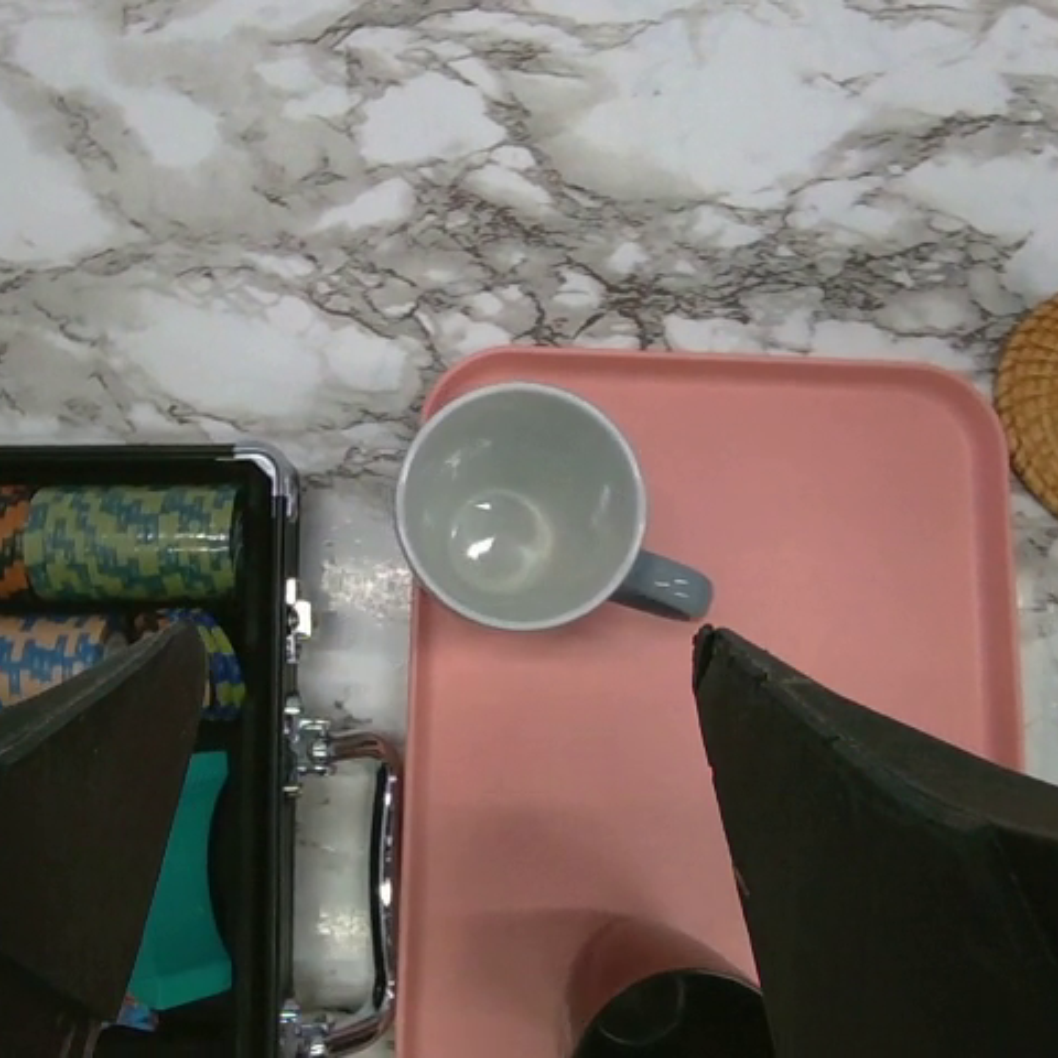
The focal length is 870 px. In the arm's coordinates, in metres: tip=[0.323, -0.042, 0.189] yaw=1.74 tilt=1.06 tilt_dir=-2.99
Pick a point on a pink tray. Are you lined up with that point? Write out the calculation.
Pink tray: pixel (834, 490)
Spot straight below the gripper: (448, 674)
Offset right in the picture ≈ 0.146 m
Offset up in the picture ≈ 0.069 m
Picture right, in the arm's axes = (cos(yaw), sin(yaw)) = (cos(1.74), sin(1.74)) = (-0.168, 0.986)
Picture up, in the arm's axes = (-sin(yaw), cos(yaw)) = (-0.986, -0.168)
Move = offset right * picture right + offset up * picture up = 0.146 * (-0.168, 0.986) + 0.069 * (-0.986, -0.168) = (-0.093, 0.132) m
Target = tip + move = (0.323, -0.042) + (-0.093, 0.132) = (0.230, 0.090) m
Length of the move = sqrt((-0.093)^2 + 0.132^2) = 0.161 m
Lined up (within 0.02 m)? 0.161 >= 0.02, so no
